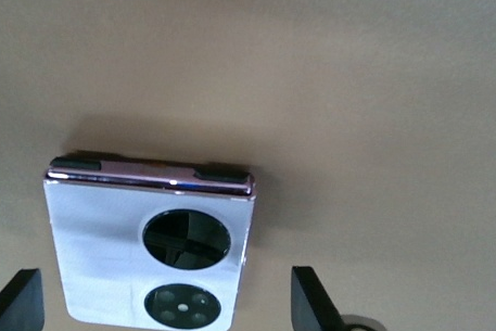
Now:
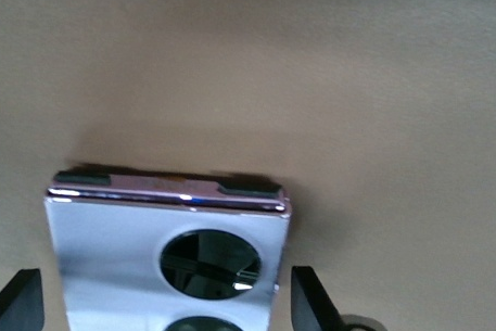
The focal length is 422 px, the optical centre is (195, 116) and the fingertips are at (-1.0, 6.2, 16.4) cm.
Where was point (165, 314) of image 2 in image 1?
[148, 281]
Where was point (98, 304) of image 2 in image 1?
[89, 273]
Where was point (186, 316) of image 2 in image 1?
[165, 283]
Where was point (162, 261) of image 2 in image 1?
[145, 236]
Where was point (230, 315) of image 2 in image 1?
[204, 283]
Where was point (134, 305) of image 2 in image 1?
[120, 274]
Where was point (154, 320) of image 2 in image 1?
[138, 287]
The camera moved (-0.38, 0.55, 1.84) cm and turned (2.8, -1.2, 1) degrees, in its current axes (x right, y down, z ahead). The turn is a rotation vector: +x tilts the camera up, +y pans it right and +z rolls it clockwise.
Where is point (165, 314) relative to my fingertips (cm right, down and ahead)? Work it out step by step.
Match in image 1: (148, 281)
Lens distortion: small
Corrected for the turn = (148, 281) rotated by (-2.8, 1.2, -1) degrees = (159, 306)
Shift in y = 306 − 314 = -8 px, too small to triangulate
Depth ≈ 14.7 cm
Right of the camera = (x − centre x) × depth ÷ focal length = (165 − 195) × 14.7 ÷ 422 = -1.0 cm
Down from the camera = (y − centre y) × depth ÷ focal length = (314 − 116) × 14.7 ÷ 422 = 6.9 cm
Offset = (right, down, depth) − fingertips = (-1.0, 6.9, 14.7) − (-1.0, 6.2, 16.4) = (0.0, 0.7, -1.7) cm
Between the fingers? yes
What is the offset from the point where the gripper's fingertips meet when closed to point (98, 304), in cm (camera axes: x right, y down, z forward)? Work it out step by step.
Match in image 1: (89, 273)
Lens distortion: small
Corrected for the turn = (89, 273) rotated by (-2.8, 1.2, -1) degrees = (99, 298)
Shift in y = 298 − 304 = -6 px, too small to triangulate
Depth ≈ 14.8 cm
Right of the camera = (x − centre x) × depth ÷ focal length = (98 − 195) × 14.8 ÷ 422 = -3.4 cm
Down from the camera = (y − centre y) × depth ÷ focal length = (304 − 116) × 14.8 ÷ 422 = 6.6 cm
Offset = (right, down, depth) − fingertips = (-3.4, 6.6, 14.8) − (-1.0, 6.2, 16.4) = (-2.4, 0.4, -1.6) cm
Between the fingers? maybe
